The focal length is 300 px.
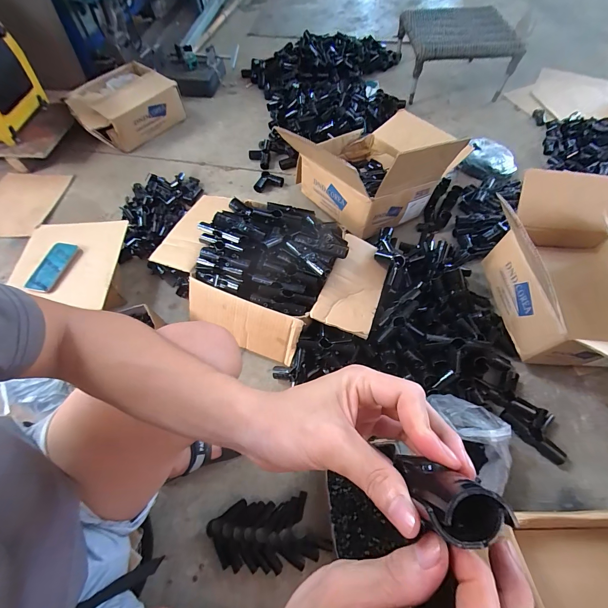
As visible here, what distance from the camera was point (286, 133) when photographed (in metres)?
0.810

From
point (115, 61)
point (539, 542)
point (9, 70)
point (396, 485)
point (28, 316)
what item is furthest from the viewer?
point (115, 61)

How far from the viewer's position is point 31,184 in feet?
3.734

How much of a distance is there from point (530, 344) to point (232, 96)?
1.585 metres

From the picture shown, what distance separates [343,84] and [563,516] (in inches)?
56.57

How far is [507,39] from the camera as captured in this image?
3.935ft

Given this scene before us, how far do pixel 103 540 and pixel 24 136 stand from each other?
1.468 meters

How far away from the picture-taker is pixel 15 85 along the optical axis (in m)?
1.150

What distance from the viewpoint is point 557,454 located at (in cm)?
63.5

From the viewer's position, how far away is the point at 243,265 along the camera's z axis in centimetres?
71.7

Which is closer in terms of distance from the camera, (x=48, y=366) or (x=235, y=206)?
(x=48, y=366)

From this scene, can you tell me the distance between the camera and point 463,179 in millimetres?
1049

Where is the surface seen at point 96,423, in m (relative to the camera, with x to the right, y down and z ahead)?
(-0.236, 0.137, 0.346)

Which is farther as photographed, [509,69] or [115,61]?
[115,61]

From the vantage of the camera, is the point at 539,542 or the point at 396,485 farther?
the point at 539,542

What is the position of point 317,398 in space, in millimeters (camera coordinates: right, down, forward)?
(9, 64, 205)

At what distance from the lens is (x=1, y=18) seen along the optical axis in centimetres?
118.4

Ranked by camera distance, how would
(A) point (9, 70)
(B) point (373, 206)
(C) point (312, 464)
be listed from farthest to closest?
(A) point (9, 70), (B) point (373, 206), (C) point (312, 464)

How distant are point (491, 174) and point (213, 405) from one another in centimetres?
123.0

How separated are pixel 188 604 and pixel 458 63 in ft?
6.836

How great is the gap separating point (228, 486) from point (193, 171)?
41.49 inches

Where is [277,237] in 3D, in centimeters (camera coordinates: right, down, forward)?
(-6.5, -16.4, 74.8)

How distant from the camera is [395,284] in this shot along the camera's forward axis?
76.0 cm
